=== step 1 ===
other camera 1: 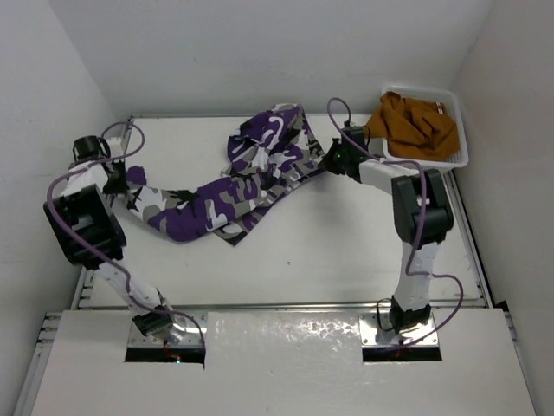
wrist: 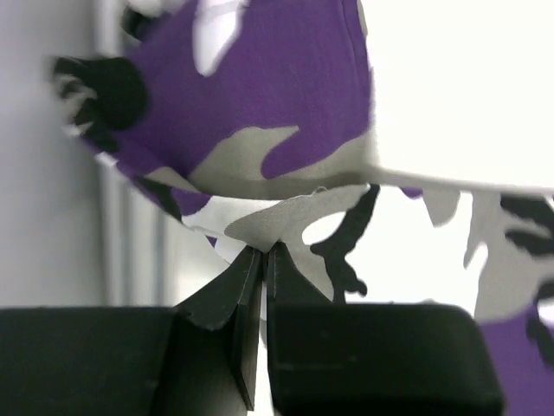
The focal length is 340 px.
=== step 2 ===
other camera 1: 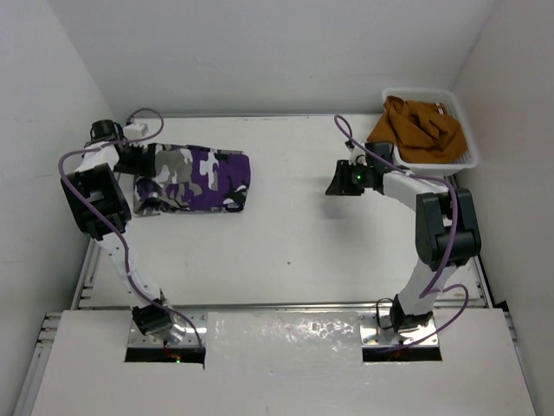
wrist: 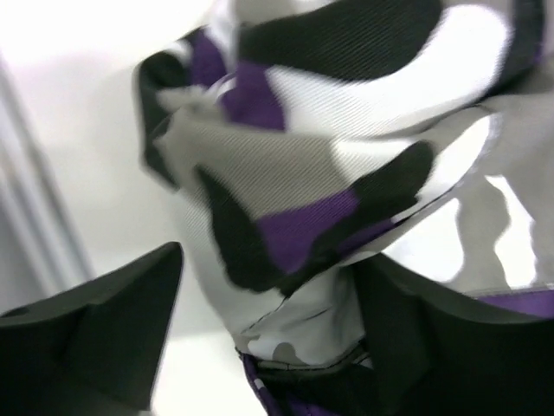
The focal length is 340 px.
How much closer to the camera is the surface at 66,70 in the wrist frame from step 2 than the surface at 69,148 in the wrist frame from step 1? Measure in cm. 8.8 cm
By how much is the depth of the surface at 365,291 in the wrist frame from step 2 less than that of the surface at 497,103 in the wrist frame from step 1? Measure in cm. 5.2 cm
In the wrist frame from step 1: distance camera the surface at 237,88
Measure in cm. 18.5 cm
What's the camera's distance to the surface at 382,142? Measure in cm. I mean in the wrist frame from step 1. 18.9 cm
